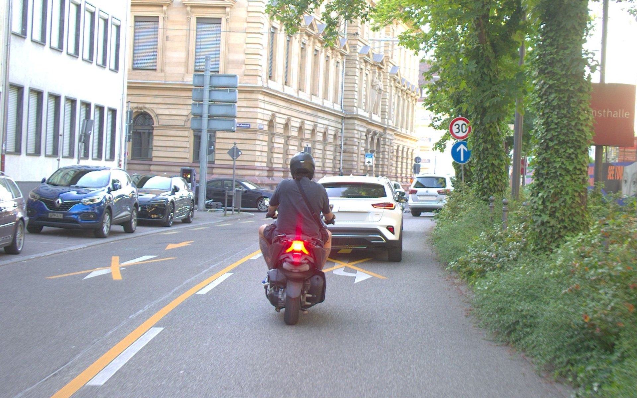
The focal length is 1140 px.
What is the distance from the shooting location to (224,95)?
144 ft

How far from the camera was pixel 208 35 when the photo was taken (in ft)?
190

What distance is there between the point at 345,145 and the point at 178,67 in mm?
21671

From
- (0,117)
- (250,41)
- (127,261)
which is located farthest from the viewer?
(250,41)

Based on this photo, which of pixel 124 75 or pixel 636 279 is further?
pixel 124 75

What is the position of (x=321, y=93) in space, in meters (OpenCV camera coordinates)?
(0.29, -6.14, 68.90)

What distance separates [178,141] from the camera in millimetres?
57939

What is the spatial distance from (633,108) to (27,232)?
13.7 m

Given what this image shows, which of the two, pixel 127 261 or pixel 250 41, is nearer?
pixel 127 261

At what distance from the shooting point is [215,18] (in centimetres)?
5774

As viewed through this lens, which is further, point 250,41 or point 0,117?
point 250,41

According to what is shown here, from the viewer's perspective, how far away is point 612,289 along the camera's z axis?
27.9 feet

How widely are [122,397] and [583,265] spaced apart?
12.3 feet

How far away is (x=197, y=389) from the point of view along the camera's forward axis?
309 inches

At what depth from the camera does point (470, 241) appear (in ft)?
56.5

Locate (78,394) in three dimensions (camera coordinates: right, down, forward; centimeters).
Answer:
(-161, 134, 768)

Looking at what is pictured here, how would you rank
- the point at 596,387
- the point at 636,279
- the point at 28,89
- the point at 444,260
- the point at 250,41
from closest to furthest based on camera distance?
the point at 596,387
the point at 636,279
the point at 444,260
the point at 28,89
the point at 250,41

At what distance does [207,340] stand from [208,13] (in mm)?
48897

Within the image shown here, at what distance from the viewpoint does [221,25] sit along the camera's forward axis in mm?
57870

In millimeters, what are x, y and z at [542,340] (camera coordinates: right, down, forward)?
(1796, 1147, 9016)

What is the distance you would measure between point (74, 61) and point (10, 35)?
6.07 metres

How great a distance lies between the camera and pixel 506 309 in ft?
34.6

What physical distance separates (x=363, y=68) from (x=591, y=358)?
7132 centimetres
